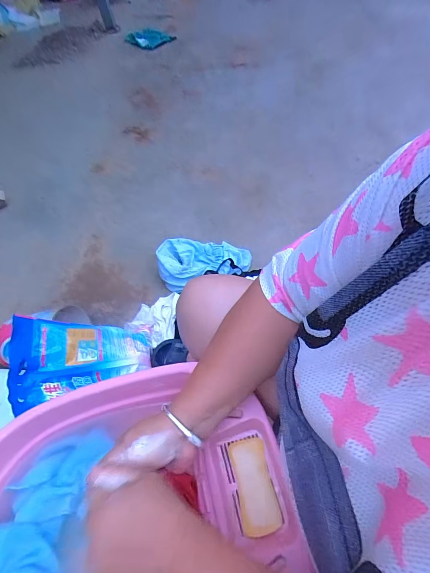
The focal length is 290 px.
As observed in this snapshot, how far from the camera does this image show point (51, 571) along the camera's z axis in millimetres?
387

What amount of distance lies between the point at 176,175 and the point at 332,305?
4.345 ft

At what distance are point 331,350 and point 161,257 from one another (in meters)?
0.84

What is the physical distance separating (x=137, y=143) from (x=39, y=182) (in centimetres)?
53.5

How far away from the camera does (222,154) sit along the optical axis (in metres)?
1.50

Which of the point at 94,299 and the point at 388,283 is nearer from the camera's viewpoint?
the point at 388,283

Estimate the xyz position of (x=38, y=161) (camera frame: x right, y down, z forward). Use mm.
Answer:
(-946, -672, 1561)

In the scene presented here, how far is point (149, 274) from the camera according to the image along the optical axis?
100.9 cm

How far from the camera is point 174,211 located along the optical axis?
49.91 inches

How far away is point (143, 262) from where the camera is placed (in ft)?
3.32

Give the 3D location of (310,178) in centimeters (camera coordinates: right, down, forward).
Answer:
(40.0, -45.4, 122.1)

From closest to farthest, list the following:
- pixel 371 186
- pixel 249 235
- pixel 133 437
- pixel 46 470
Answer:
pixel 371 186 < pixel 133 437 < pixel 46 470 < pixel 249 235

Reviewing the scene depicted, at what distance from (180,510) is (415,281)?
26.9cm

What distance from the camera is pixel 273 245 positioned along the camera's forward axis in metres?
1.22

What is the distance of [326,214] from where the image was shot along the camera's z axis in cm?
120.5

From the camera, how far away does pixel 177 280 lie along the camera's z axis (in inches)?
40.01

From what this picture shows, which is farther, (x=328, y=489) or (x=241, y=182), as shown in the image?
(x=241, y=182)

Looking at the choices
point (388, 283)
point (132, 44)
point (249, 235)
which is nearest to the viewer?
point (388, 283)

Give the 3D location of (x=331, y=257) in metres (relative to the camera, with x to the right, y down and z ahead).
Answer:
(0.106, -0.026, 0.266)

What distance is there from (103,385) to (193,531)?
0.848ft

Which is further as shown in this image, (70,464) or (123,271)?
(123,271)

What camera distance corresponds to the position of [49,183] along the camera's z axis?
1.40 m

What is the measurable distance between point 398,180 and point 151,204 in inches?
46.85
